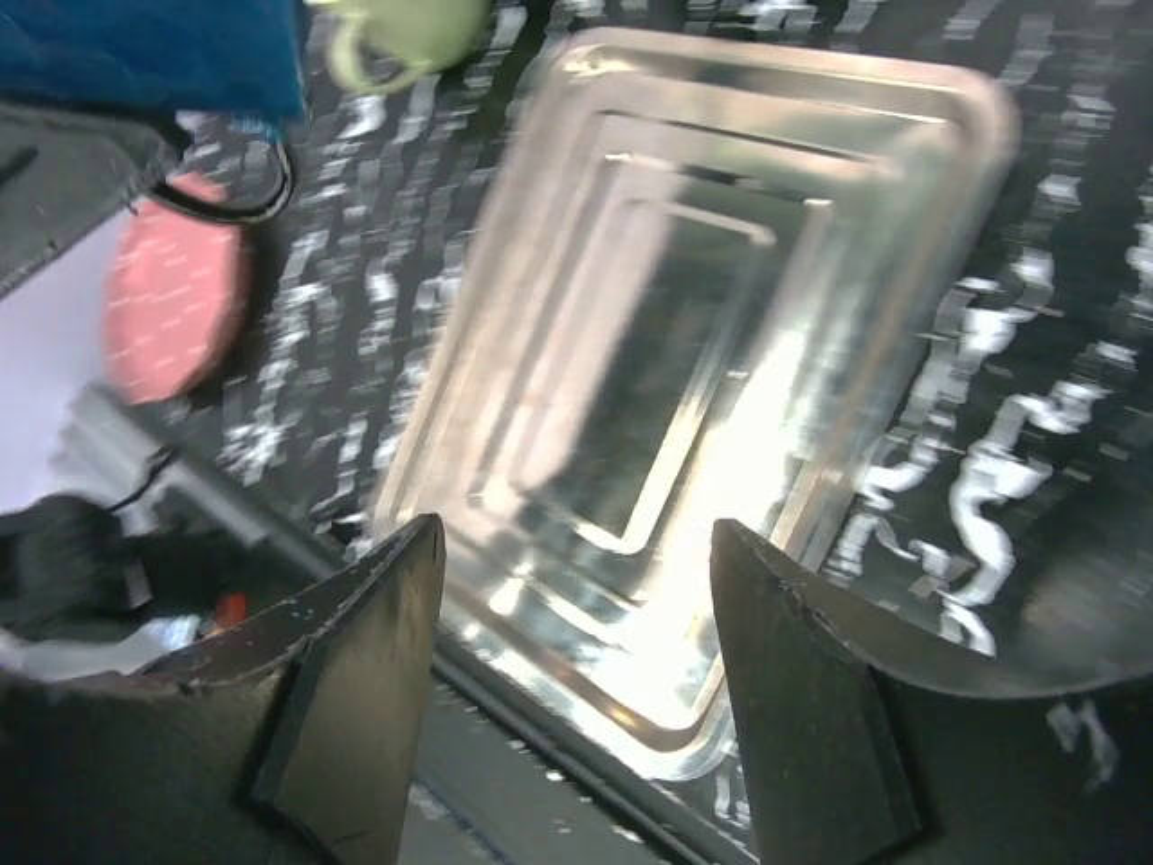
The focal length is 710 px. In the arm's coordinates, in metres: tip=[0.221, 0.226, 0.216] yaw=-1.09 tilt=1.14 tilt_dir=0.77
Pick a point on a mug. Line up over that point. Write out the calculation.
Mug: pixel (429, 35)
Going straight down, the gripper lands at: (818, 553)
Error right in the picture: about -0.202 m
Error up in the picture: about 0.326 m
Picture right, in the arm's axes = (cos(yaw), sin(yaw)) = (cos(-1.09), sin(-1.09)) = (0.462, -0.887)
Picture up, in the arm's axes = (-sin(yaw), cos(yaw)) = (0.887, 0.462)
Move = error right * picture right + error up * picture up = -0.202 * (0.462, -0.887) + 0.326 * (0.887, 0.462) = (0.196, 0.330) m
Goal = tip + move = (0.221, 0.226) + (0.196, 0.330) = (0.417, 0.556) m
Length of the move = sqrt(0.196^2 + 0.330^2) = 0.384 m
Lined up before the move (within 0.02 m)? 0.384 >= 0.02, so no
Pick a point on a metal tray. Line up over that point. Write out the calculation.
Metal tray: pixel (726, 229)
Going straight down, the gripper lands at: (818, 553)
Error right in the picture: about -0.032 m
Error up in the picture: about 0.162 m
Picture right, in the arm's axes = (cos(yaw), sin(yaw)) = (cos(-1.09), sin(-1.09)) = (0.462, -0.887)
Picture up, in the arm's axes = (-sin(yaw), cos(yaw)) = (0.887, 0.462)
Move = error right * picture right + error up * picture up = -0.032 * (0.462, -0.887) + 0.162 * (0.887, 0.462) = (0.129, 0.103) m
Goal = tip + move = (0.221, 0.226) + (0.129, 0.103) = (0.350, 0.329) m
Length of the move = sqrt(0.129^2 + 0.103^2) = 0.165 m
Lined up before the move (within 0.02 m)? 0.165 >= 0.02, so no
